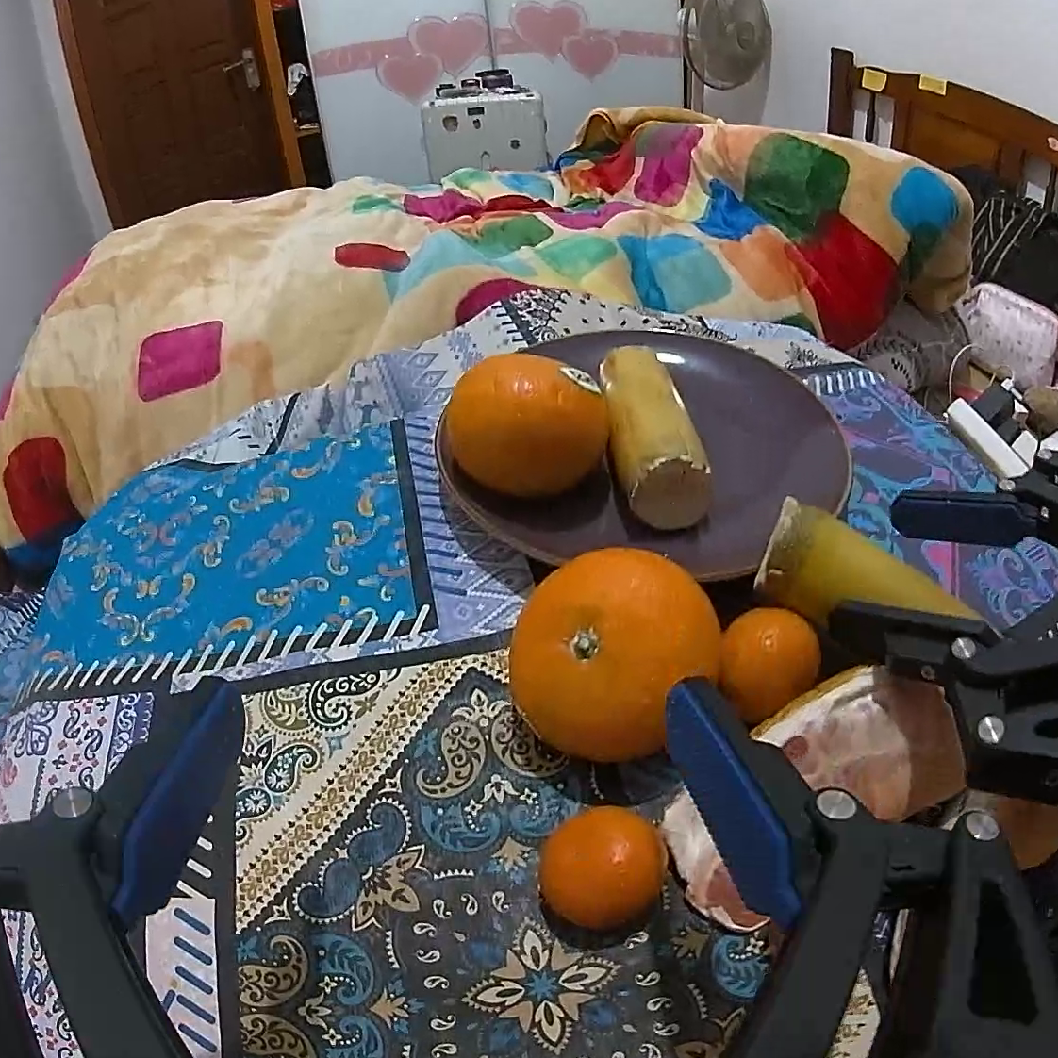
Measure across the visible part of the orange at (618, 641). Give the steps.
Actual span ≈ 6.2 cm
Edge pixels: (544, 740), (677, 564)
Apparent span = √((677 - 544)² + (740 - 564)²) = 221 px
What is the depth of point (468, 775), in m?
0.170
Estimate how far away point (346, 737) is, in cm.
18.5
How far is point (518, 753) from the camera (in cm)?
17.4
